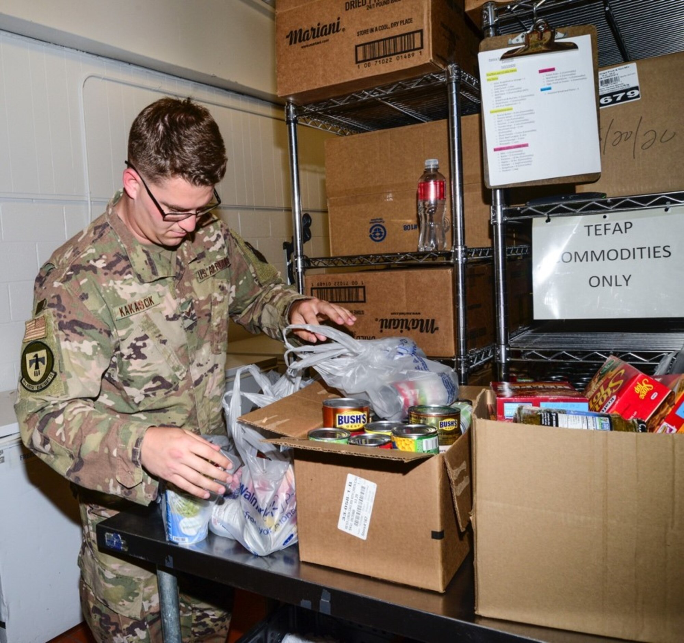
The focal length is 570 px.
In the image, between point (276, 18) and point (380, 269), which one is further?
point (380, 269)

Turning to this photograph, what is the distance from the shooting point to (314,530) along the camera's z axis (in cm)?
101

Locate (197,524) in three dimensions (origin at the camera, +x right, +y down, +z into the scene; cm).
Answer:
(-29, 41, 114)

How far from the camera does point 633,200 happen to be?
1.41m

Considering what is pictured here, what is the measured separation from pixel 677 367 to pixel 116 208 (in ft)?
4.48

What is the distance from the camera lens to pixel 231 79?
3.56 m

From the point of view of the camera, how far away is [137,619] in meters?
1.49

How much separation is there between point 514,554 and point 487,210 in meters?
1.20

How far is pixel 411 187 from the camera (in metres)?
1.87

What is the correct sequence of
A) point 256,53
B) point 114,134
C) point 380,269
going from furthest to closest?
point 256,53, point 114,134, point 380,269

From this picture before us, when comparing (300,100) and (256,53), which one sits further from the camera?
(256,53)

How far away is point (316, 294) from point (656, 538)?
1407 millimetres

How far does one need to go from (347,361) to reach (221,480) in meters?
0.42

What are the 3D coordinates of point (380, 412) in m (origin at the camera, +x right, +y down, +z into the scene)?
(0.09, 0.20, 1.28)

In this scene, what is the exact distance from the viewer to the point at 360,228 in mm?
1975

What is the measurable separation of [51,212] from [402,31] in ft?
6.21

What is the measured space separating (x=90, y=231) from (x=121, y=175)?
1.69 m

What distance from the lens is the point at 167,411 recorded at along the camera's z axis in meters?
1.52

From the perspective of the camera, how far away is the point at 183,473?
103 centimetres

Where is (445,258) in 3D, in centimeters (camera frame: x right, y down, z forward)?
(32, -20, 178)

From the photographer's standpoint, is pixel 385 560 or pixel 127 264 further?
pixel 127 264

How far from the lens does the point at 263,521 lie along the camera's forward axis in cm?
107

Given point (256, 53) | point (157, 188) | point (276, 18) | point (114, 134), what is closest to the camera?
point (157, 188)
